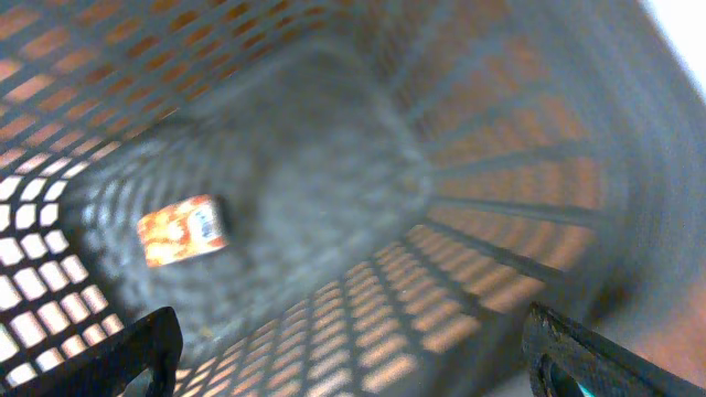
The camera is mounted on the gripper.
- Set the gripper width for the small orange tissue pack: how wide is it?
- My estimate is 5.5 cm.
- Estimate depth: the small orange tissue pack.
- I'd estimate 34.9 cm.
- longest dimension the small orange tissue pack
- Roughly 8.0 cm at its longest.
